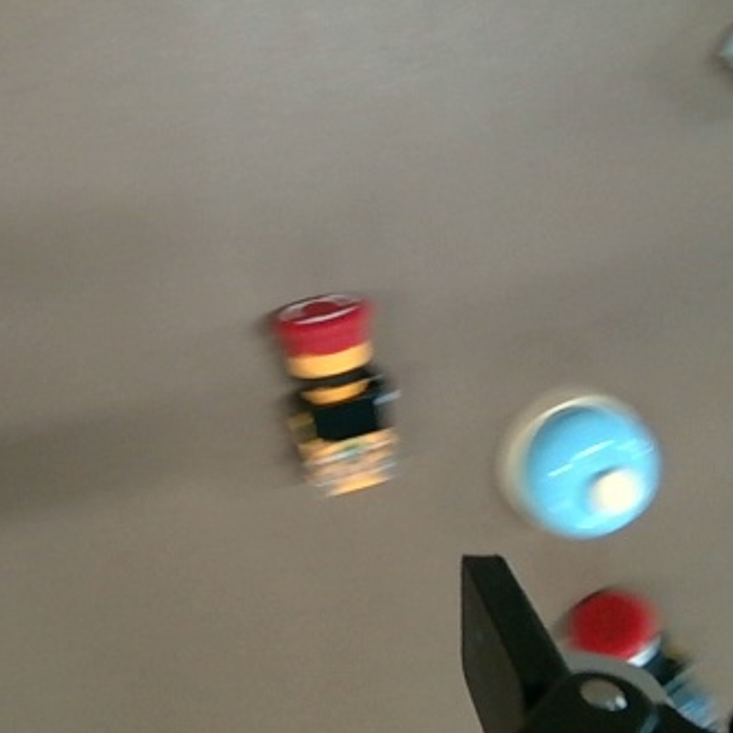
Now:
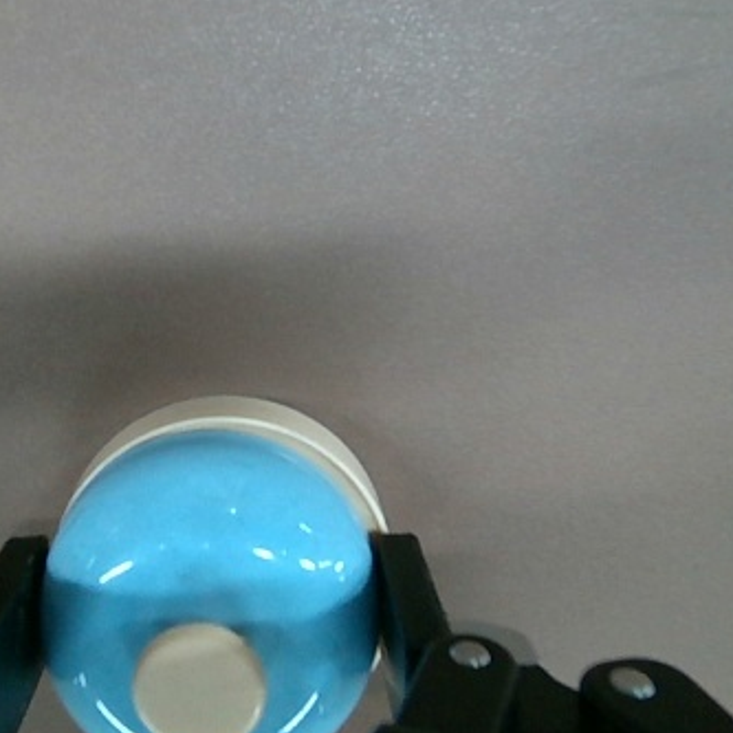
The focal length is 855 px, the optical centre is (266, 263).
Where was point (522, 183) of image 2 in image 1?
[687, 295]
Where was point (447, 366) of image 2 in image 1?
[658, 368]
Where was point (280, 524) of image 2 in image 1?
[629, 433]
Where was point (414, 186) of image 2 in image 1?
[648, 299]
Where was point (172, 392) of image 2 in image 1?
[555, 387]
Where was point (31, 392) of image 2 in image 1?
[501, 391]
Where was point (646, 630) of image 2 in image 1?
[728, 468]
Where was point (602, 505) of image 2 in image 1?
[713, 419]
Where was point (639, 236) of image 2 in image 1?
[728, 313]
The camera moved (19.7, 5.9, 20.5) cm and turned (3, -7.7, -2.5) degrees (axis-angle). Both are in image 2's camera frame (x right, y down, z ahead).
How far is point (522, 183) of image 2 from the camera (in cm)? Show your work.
Match in image 1: (687, 295)
Lens distortion: small
With the camera's turn undone = (687, 295) rotated by (-3, 7.7, 2.5) degrees = (840, 367)
Shift in x = 840 - 522 = 318 px
Pixels from centre = 840 - 266 = 574 px
Depth = (focal length * move right - pixels from centre * move ahead) / shift = (855 * 19.7 - 574 * 20.5) / 318 = (16843.5 - 11767) / 318 = 5076.5 / 318 = 16.0 cm
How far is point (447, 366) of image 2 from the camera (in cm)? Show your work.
Match in image 1: (658, 368)
Lens distortion: small
With the camera's turn undone = (658, 368) rotated by (-3, 7.7, 2.5) degrees = (805, 445)
Shift in x = 805 - 447 = 358 px
Pixels from centre = 805 - 266 = 539 px
Depth = (focal length * move right - pixels from centre * move ahead) / shift = (855 * 19.7 - 539 * 20.5) / 358 = (16843.5 - 11049.5) / 358 = 5794 / 358 = 16.2 cm
